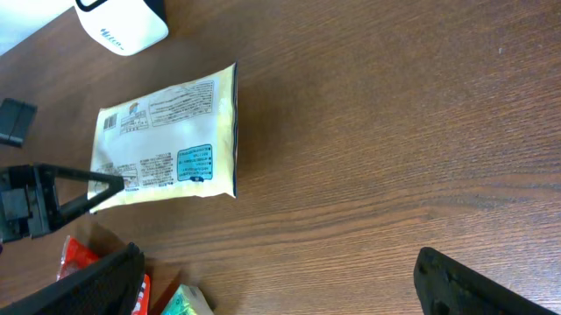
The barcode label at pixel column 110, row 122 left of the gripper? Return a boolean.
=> true
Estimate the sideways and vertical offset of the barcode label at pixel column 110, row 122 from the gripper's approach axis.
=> 205mm to the left, 33mm down
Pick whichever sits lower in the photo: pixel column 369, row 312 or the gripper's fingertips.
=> pixel column 369, row 312
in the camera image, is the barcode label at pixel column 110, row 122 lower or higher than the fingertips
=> higher
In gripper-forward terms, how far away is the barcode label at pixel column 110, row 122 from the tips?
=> about 254mm
